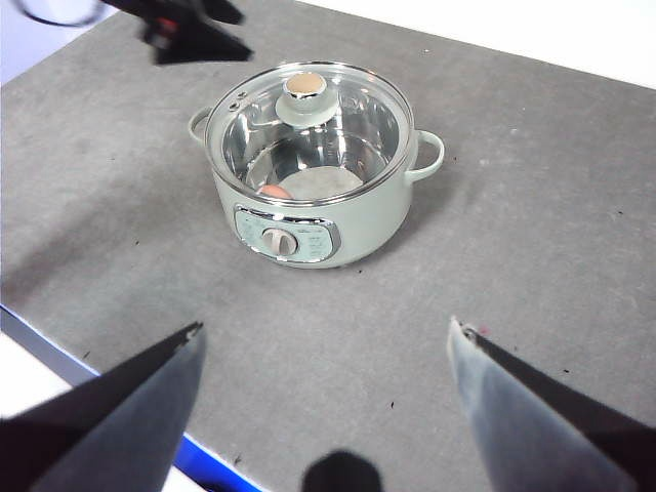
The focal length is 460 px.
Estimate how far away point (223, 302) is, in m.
0.557
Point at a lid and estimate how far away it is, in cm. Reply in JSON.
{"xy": [344, 137], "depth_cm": 61.2}
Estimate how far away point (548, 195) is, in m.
0.619
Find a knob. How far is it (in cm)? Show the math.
Position in the image: (283, 245)
Edge pixels: (263, 242), (296, 242)
Apparent size = 296 − 263 = 33 px
Real size ≈ 3.8 cm
Depth = focal length × real size / apparent size = 460 × 3.8 / 33 = 53.0 cm
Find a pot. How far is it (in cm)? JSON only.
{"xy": [311, 144], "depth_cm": 62.6}
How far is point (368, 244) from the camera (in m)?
0.535
